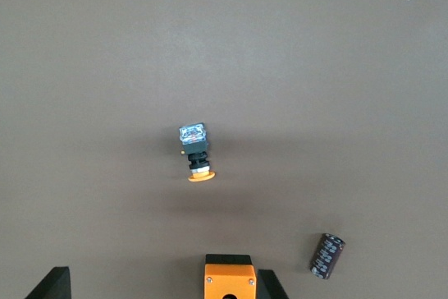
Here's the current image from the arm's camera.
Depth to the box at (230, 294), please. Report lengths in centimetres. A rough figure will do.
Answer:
46 centimetres.
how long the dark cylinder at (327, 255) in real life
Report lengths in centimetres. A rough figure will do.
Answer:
7 centimetres.
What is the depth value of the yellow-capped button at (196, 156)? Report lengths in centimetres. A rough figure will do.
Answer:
45 centimetres.
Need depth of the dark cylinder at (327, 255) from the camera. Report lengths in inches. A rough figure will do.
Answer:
18 inches.
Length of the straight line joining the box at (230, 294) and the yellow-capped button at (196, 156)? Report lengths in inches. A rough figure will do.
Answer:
8 inches.
